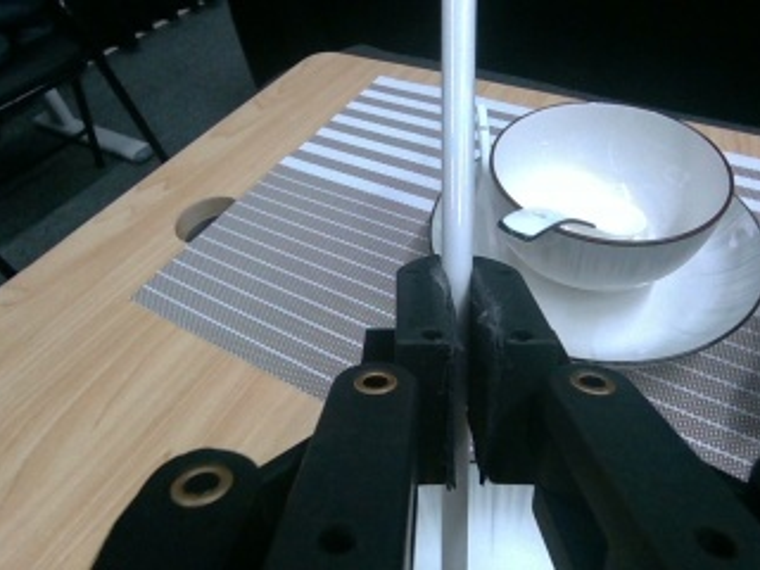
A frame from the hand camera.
Poking the saucer at (659,321) so it moves toward the image's vertical centre line: right or left side?
Options: right | left
Answer: right
If an object at the centre and the saucer at (659,321) were listed from left to right, would the saucer at (659,321) be listed after or before the centre object?
Options: after | before
Answer: after
